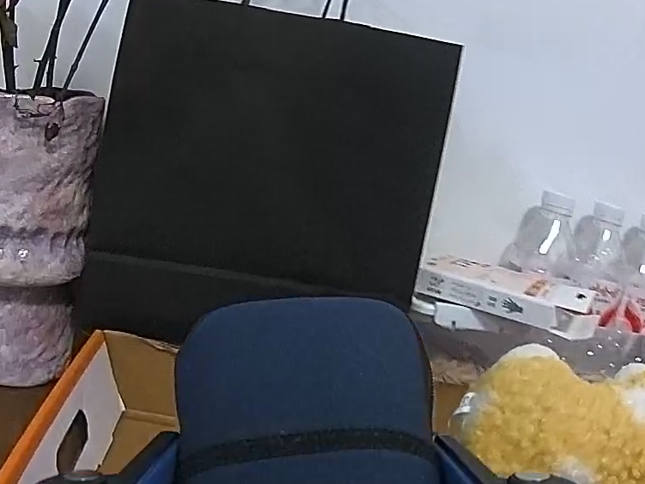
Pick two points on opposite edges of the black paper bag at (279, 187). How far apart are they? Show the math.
Real span ~ 25.4 cm
Endpoints: (98, 153), (429, 216)
Apparent span = sqrt((429 - 98)**2 + (216 - 153)**2) = 337 px
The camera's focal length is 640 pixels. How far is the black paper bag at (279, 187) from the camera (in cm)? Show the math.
Distance from the camera = focal length * real span / apparent span = 640 * 25.4 / 337 = 48.2 cm
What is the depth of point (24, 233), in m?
0.449
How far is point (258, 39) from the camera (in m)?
0.444
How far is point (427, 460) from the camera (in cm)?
12.8
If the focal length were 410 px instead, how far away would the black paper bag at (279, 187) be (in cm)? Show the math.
Distance from the camera = focal length * real span / apparent span = 410 * 25.4 / 337 = 30.9 cm
